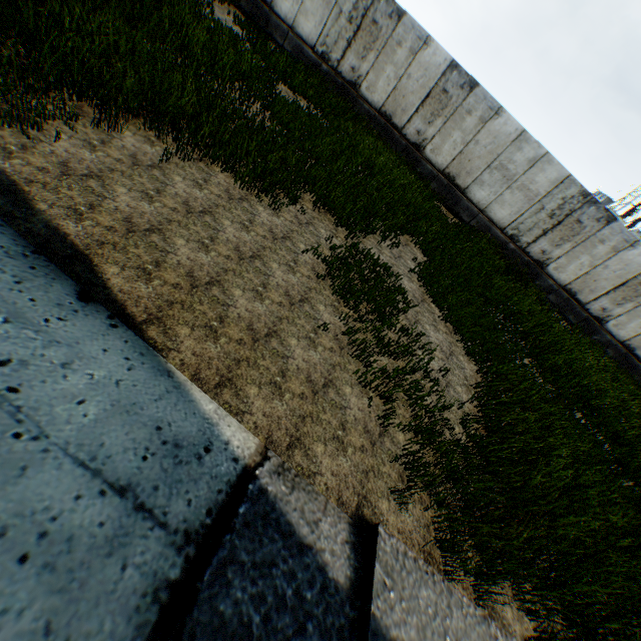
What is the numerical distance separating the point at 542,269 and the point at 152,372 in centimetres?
1606

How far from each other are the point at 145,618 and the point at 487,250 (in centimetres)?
1439

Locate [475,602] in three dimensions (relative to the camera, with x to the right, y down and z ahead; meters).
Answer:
(1.74, 3.16, 3.59)

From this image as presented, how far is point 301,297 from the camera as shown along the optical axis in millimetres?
5000

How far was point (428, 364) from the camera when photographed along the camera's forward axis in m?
5.86

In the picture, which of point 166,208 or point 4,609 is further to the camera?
point 166,208

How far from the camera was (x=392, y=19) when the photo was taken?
469 inches

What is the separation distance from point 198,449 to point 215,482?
31 cm

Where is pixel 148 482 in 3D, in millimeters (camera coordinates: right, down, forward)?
(-1237, 1165, 2309)

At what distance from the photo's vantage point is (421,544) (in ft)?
12.0

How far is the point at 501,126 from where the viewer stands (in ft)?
40.1

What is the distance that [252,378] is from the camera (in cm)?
367

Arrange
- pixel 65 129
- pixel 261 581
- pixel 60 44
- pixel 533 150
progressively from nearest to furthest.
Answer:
pixel 261 581 < pixel 65 129 < pixel 60 44 < pixel 533 150

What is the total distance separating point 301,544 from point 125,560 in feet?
4.61

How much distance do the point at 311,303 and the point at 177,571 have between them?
3622mm

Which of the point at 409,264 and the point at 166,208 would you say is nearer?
the point at 166,208

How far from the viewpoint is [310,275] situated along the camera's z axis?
548 cm

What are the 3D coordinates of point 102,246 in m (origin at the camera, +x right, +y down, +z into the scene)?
(-2.41, -0.82, 3.55)

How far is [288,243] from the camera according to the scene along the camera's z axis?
5.66 meters

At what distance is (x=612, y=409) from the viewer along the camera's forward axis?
34.9 ft

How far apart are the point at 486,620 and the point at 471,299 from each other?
22.9ft

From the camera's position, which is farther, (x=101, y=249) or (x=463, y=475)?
(x=463, y=475)

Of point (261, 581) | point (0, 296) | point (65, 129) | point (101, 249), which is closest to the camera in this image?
point (261, 581)
